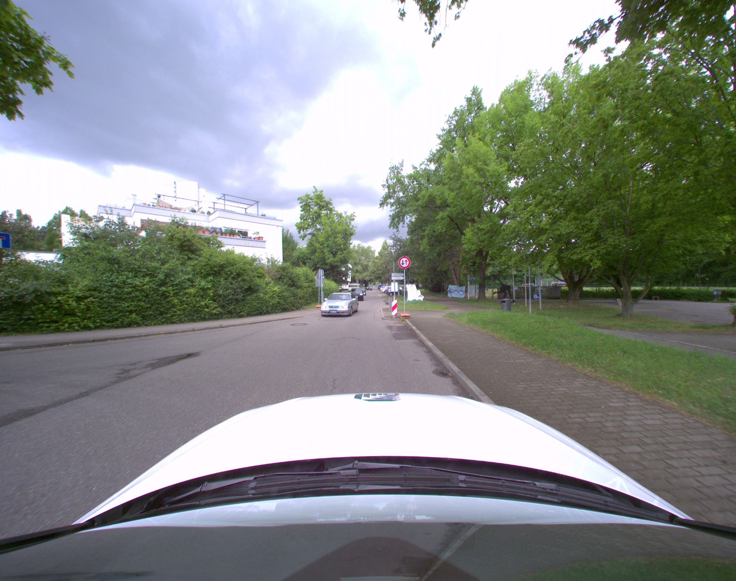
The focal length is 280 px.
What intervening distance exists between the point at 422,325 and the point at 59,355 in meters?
9.89

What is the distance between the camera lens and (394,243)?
30.5 meters

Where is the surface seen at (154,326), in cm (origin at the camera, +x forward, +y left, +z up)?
(1067, 849, -142)

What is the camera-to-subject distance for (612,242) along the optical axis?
47.3ft

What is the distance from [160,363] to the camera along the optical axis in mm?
5790

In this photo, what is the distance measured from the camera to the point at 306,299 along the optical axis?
69.8 ft

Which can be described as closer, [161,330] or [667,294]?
[161,330]

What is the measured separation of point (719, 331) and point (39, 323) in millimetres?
23965

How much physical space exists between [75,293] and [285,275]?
9.86 m

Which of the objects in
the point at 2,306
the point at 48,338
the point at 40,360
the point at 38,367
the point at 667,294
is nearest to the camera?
the point at 38,367

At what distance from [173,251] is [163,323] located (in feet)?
10.7

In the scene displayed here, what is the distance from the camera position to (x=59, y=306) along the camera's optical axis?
9.15 meters

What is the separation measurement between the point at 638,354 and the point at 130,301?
14.6 meters

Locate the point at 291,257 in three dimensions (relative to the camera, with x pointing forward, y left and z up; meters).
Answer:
(37.23, 11.04, 4.15)

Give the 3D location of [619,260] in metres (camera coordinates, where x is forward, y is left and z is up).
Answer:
(14.22, -12.72, 1.46)

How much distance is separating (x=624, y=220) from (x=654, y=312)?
7347 mm

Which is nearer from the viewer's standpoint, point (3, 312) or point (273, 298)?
point (3, 312)

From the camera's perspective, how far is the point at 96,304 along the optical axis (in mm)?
9598

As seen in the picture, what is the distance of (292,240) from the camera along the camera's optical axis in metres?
41.8

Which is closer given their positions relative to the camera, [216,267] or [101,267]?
[101,267]

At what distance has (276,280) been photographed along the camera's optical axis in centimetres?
1796

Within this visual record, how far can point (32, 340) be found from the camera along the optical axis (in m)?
7.94

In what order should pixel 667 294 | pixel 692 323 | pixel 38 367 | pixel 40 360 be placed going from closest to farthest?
pixel 38 367, pixel 40 360, pixel 692 323, pixel 667 294
